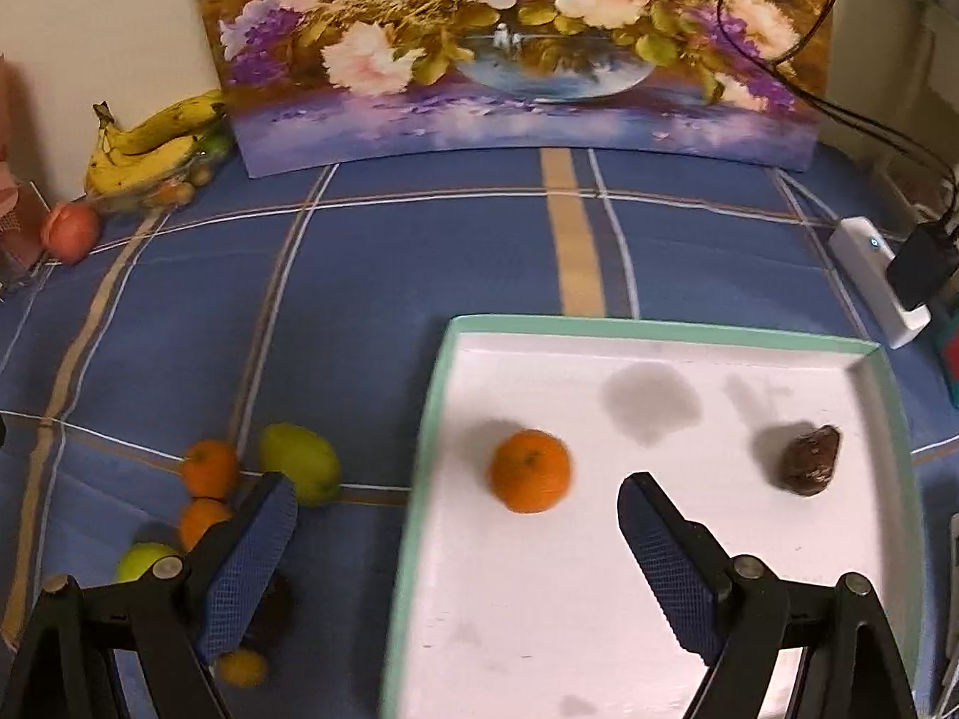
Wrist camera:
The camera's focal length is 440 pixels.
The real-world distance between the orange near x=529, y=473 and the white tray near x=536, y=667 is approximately 92 mm.
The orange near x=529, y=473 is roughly 36 mm across.
